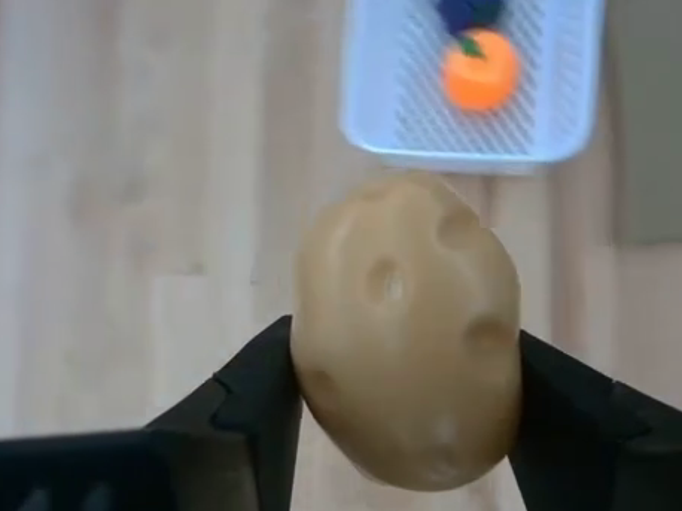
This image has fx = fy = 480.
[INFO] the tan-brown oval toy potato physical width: 0.039 m
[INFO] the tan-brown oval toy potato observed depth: 0.077 m
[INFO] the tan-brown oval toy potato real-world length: 0.057 m
